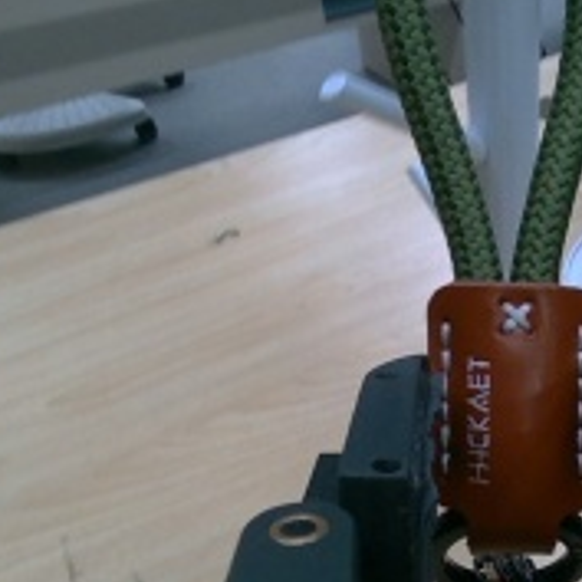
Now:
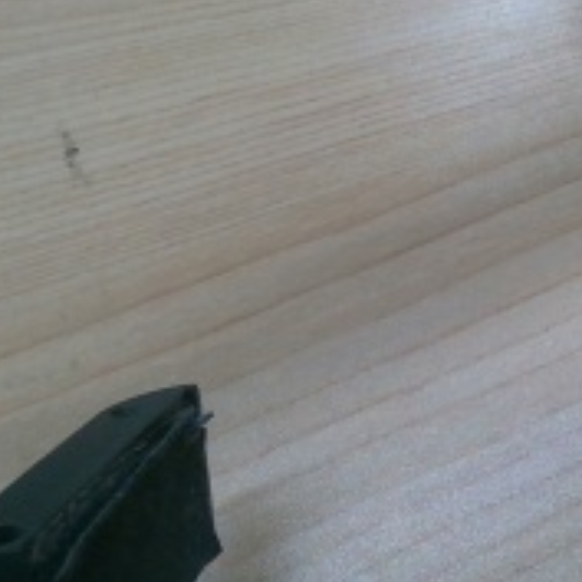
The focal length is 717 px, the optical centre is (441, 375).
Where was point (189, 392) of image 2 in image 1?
on the gripper
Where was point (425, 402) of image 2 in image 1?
out of view
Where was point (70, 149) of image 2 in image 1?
out of view
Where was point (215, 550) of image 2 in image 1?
out of view
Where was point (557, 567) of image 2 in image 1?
out of view
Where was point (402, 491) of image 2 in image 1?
out of view
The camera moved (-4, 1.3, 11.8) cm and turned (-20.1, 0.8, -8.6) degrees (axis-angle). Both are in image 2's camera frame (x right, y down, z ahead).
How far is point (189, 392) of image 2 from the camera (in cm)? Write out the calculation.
Same point in image 1: it moves with the camera, so can't triangulate
Estimated depth ~ 8.6 cm
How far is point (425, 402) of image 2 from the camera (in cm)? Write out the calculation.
Same point in image 1: out of view, so can't triangulate
Estimated depth ~ 12.6 cm
